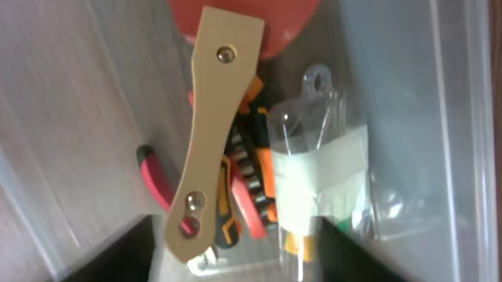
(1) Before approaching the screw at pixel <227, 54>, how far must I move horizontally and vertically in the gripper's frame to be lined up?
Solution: Left 0.1 in, up 1.8 in.
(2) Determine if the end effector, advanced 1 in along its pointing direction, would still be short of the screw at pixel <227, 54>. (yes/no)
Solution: Yes.
